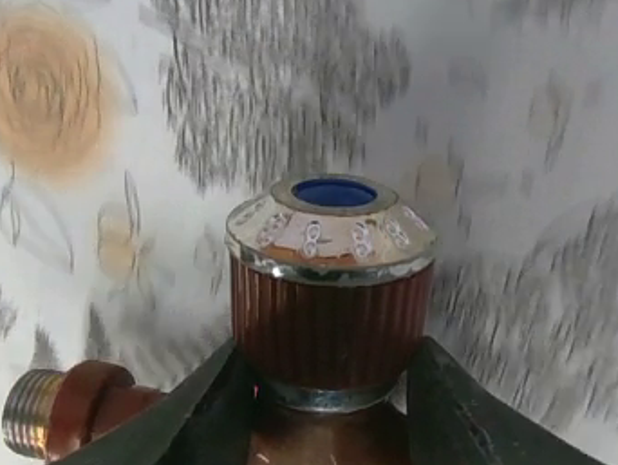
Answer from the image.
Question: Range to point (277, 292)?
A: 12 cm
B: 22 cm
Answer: A

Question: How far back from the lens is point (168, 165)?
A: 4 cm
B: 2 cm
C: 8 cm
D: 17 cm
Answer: D

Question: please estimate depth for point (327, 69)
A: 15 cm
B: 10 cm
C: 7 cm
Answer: A

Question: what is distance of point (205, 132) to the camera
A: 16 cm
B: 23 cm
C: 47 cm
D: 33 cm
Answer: A

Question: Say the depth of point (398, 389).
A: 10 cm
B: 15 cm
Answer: B

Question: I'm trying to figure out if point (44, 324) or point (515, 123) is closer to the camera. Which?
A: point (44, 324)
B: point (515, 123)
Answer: B

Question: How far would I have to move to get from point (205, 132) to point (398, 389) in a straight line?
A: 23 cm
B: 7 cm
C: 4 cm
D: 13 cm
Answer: B

